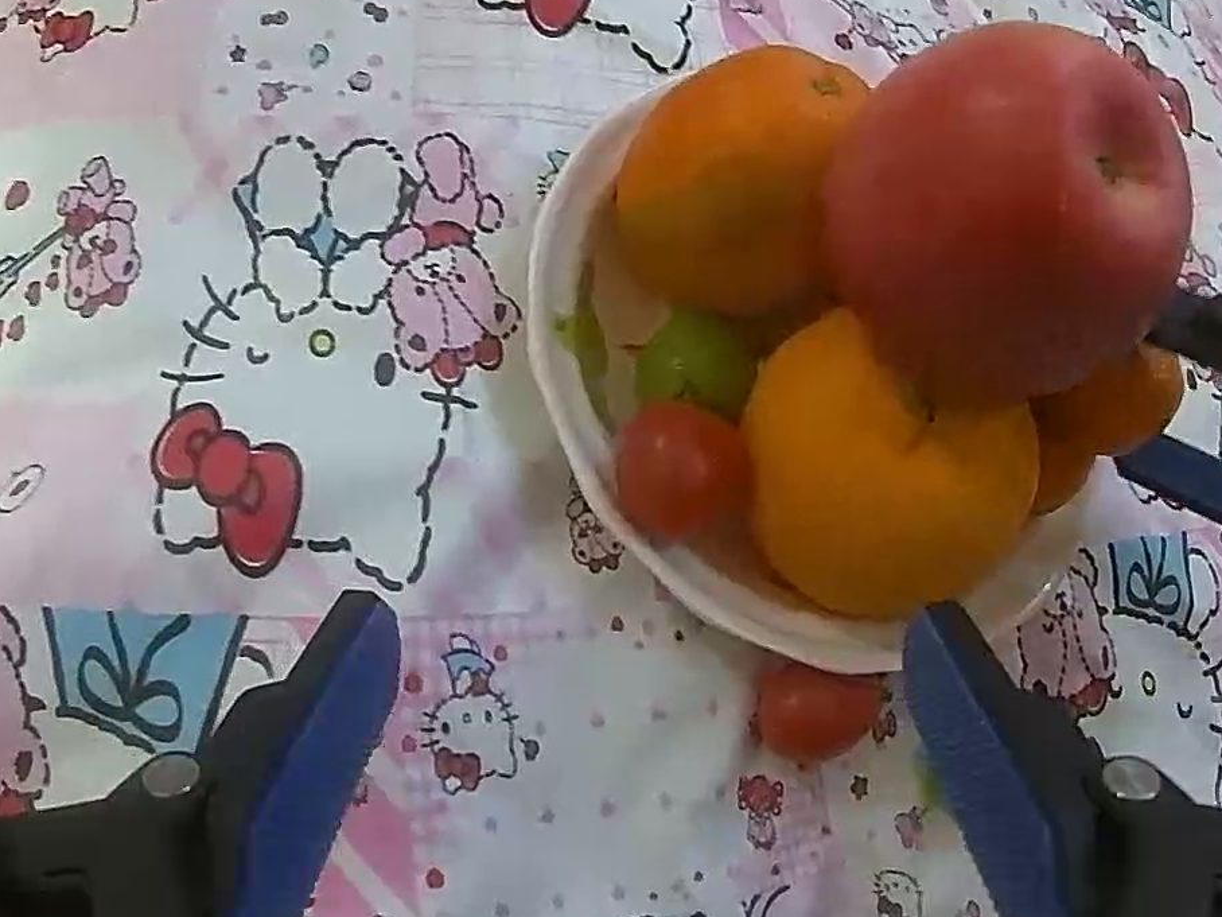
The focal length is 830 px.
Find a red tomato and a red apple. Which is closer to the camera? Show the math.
Red tomato: at (678, 467), depth ≈ 19.2 cm
Red apple: at (1008, 205), depth ≈ 13.6 cm
Comparison: 13.6 < 19.2
Closer: red apple
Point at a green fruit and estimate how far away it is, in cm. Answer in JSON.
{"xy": [692, 360], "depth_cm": 21.9}
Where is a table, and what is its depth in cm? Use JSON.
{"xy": [133, 205], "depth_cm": 20.8}
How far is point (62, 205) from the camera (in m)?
0.200
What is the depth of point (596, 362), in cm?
22.9
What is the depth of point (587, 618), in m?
0.209
